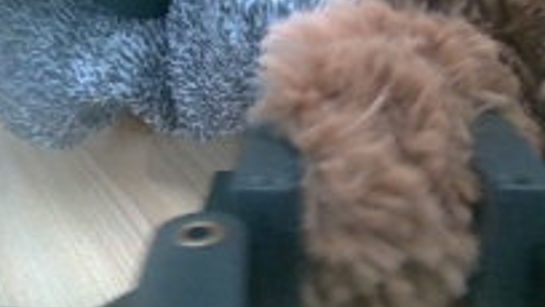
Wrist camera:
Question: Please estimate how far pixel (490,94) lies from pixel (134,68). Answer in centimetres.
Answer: approx 8 centimetres

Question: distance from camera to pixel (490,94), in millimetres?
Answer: 92 millimetres or so.

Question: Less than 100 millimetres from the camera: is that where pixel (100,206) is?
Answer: nope

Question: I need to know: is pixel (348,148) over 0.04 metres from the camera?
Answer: yep

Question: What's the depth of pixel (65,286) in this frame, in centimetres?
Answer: Roughly 20 centimetres.

